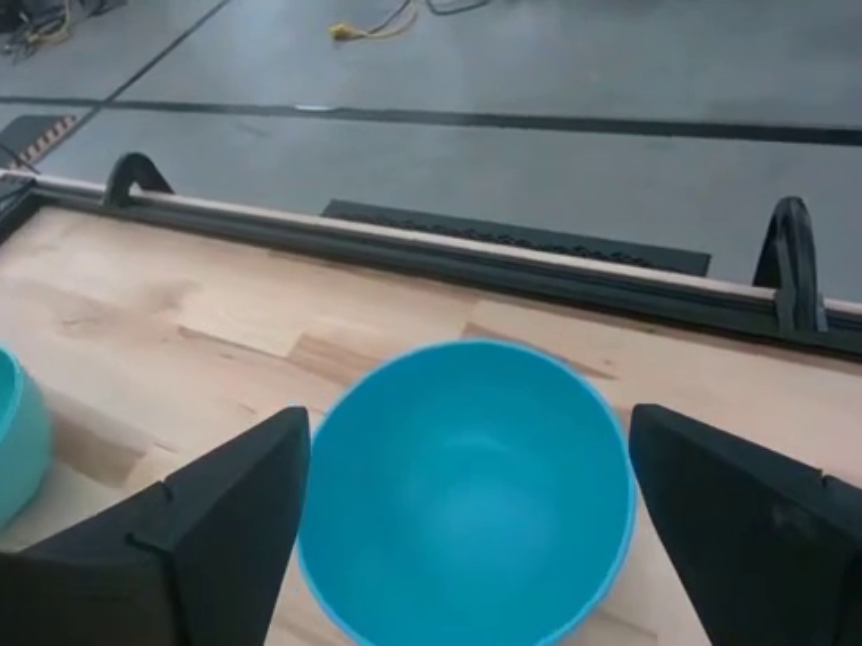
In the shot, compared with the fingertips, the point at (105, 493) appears lower.
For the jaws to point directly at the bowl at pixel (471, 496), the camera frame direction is down.
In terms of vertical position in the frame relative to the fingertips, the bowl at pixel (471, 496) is further down.
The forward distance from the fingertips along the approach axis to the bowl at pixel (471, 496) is 161 mm.
